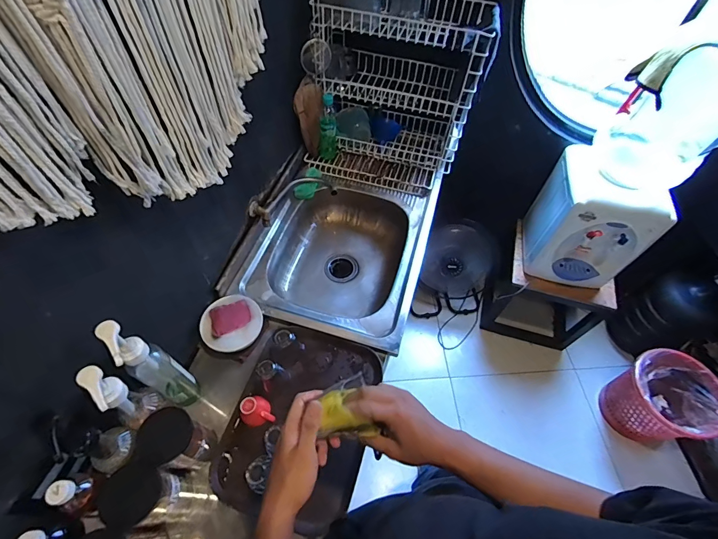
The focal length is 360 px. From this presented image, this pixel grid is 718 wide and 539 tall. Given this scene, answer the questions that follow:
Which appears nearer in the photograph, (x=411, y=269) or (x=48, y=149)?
(x=48, y=149)

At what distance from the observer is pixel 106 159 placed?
472 mm

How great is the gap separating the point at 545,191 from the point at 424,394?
0.970 meters

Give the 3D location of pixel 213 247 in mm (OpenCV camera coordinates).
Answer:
(-343, -52, 854)

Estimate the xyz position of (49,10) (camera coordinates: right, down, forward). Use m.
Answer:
(-0.303, -0.254, 0.356)

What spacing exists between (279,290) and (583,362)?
56.86 inches

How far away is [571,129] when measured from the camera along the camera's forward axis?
4.003 feet

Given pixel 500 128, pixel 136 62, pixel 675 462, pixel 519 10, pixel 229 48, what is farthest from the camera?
pixel 675 462

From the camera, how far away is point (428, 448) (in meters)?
0.456

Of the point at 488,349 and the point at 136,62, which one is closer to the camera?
the point at 136,62

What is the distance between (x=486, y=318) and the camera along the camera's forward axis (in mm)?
1751

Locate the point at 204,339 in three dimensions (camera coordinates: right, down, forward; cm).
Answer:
(-37.2, 16.9, 87.3)

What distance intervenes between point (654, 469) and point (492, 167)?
1.354 meters

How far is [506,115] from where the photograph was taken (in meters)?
1.241

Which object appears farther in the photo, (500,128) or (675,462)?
(675,462)

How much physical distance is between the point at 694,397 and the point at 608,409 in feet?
0.933

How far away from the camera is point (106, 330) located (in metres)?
0.552

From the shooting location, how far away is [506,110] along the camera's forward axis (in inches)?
48.72

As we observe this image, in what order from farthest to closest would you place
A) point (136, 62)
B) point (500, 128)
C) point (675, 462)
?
point (675, 462) > point (500, 128) > point (136, 62)

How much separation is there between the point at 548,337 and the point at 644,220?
78.5 centimetres

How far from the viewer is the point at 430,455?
1.513 feet

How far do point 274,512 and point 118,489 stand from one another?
0.385m

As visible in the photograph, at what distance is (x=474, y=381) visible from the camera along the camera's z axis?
162.3 cm
